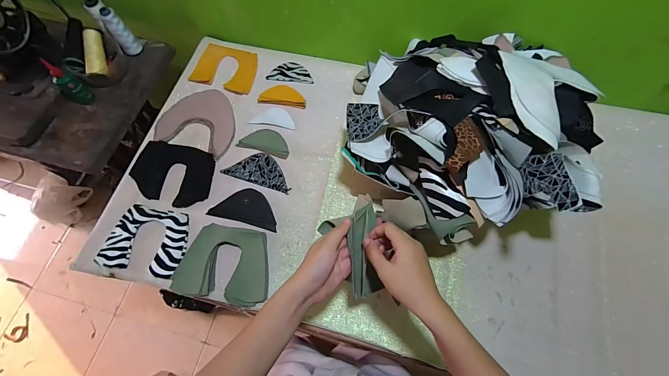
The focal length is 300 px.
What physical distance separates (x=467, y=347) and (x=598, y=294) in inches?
14.61

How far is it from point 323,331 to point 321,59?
0.62 meters

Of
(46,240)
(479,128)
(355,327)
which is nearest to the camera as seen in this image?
(479,128)

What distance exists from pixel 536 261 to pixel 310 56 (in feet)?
2.18

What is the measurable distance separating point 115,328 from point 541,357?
1.43 m

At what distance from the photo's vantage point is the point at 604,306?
51.7 cm

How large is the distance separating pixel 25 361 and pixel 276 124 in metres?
1.41

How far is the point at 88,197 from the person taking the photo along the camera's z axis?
1.34 metres

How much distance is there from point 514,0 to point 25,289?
191.8 centimetres

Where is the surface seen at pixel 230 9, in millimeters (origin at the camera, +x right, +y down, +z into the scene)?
(-243, -419, 700)

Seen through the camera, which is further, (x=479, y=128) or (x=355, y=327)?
(x=355, y=327)

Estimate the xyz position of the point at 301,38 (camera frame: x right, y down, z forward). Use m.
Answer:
(-0.080, -0.358, 0.718)

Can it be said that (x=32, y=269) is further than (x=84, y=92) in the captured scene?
Yes

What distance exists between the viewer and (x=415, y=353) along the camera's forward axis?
49.6 cm

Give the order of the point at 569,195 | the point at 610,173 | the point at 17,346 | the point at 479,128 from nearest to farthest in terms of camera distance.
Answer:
the point at 569,195 < the point at 479,128 < the point at 610,173 < the point at 17,346

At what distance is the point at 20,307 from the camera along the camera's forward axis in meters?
1.22

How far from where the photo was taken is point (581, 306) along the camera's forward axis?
518 millimetres

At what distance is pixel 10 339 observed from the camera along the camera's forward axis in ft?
3.84

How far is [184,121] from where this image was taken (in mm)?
680

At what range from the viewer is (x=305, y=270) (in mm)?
364

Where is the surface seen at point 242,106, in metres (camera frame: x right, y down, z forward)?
(-0.216, -0.193, 0.704)

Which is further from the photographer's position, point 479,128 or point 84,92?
point 84,92

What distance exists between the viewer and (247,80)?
0.73m
